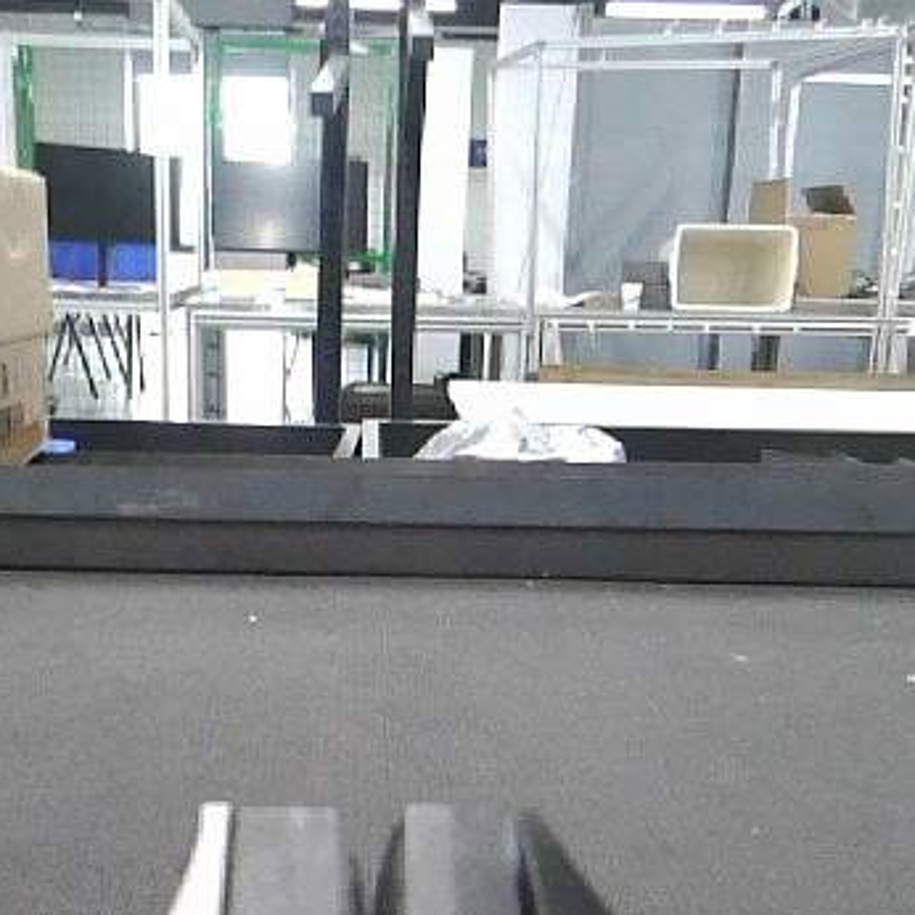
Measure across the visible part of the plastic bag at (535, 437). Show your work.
Physical span ≈ 24.2 cm
Endpoints: (435, 435), (615, 440)
Span in the image = sqrt((615 - 435)^2 + (440 - 435)^2) = 180 px
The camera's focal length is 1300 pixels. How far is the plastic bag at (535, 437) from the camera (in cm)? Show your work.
Distance from the camera = focal length * physical span / span in the image = 1300 * 24.2 / 180 = 174.8 cm
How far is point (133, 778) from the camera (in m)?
0.60
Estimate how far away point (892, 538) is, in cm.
93.3
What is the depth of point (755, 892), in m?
0.51
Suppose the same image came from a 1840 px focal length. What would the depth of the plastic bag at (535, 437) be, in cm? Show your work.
Distance from the camera = focal length * physical span / span in the image = 1840 * 24.2 / 180 = 247.4 cm
